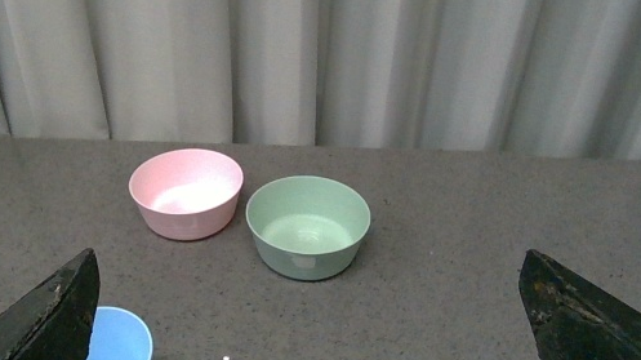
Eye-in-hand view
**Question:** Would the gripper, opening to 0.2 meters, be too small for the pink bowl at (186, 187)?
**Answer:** Nope.

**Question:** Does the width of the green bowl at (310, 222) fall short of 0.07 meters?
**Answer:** Nope.

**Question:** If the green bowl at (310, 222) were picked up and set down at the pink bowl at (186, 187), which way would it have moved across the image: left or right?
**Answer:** left

